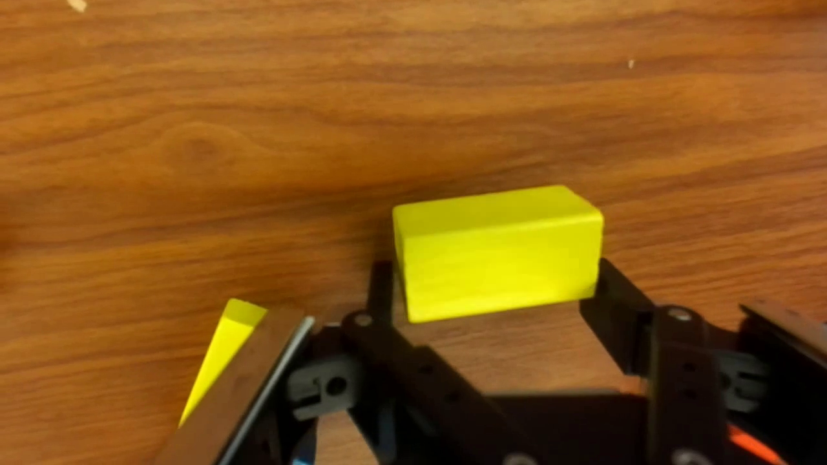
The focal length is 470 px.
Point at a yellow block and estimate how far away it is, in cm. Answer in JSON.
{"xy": [498, 250], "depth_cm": 13.4}
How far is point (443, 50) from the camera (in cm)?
14.8
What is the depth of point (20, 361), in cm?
16.5
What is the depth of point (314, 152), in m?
0.155
